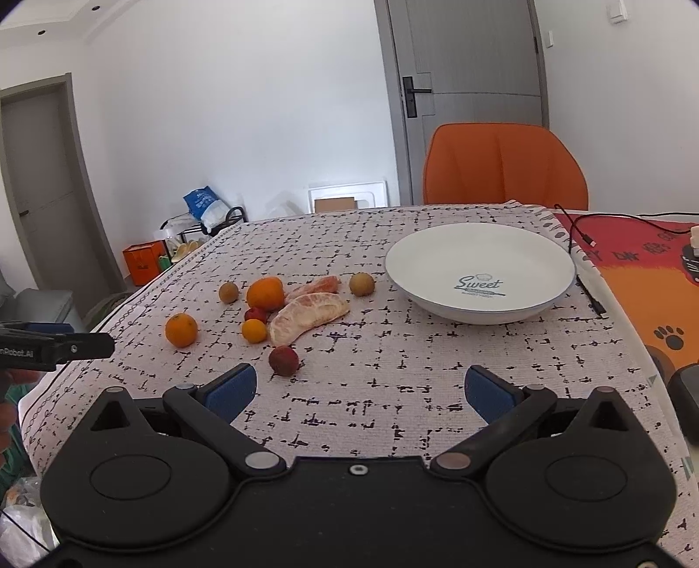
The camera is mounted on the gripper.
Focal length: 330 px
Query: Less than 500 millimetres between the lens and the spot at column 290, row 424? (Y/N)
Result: Y
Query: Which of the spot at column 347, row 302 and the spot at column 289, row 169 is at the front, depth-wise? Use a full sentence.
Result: For the spot at column 347, row 302 versus the spot at column 289, row 169, closer to the camera is the spot at column 347, row 302.
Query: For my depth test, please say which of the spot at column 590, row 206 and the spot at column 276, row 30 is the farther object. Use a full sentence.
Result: Depth comparison of the spot at column 590, row 206 and the spot at column 276, row 30: the farther is the spot at column 276, row 30.
